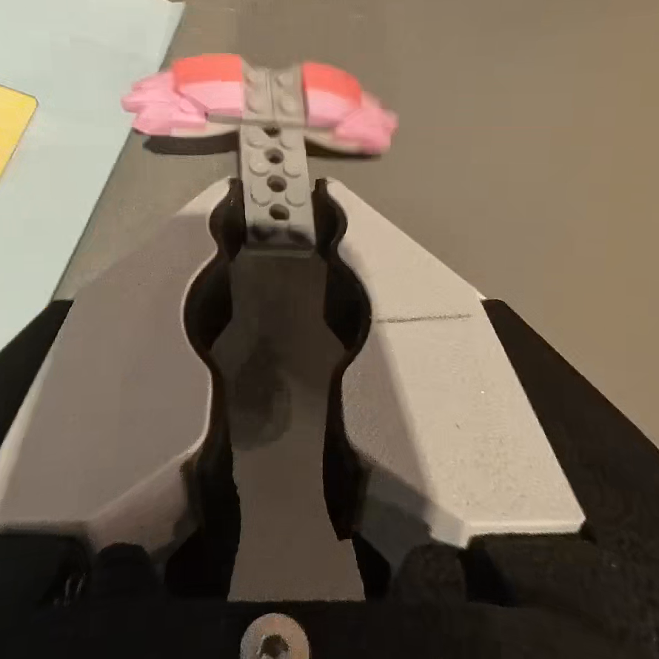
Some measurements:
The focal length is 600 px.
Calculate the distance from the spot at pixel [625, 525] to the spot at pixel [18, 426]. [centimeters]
Around 7.1 centimeters.
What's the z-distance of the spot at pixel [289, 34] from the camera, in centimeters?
The camera is 16.7 centimeters from the spot at pixel [289, 34].
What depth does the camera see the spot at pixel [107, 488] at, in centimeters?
Depth: 6.9 centimeters.
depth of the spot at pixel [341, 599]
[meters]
Depth: 0.152 meters.
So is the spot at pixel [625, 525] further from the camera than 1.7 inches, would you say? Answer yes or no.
Yes
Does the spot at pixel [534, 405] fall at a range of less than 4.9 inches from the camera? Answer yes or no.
Yes
